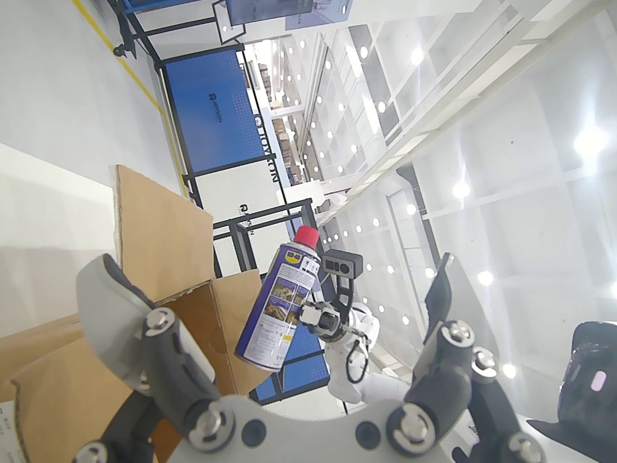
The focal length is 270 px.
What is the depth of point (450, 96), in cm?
414.2
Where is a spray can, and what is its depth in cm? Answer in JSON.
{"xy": [263, 343], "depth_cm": 32.6}
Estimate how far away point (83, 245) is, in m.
0.400
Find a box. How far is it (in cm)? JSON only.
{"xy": [42, 394], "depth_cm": 18.1}
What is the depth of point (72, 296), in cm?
35.3
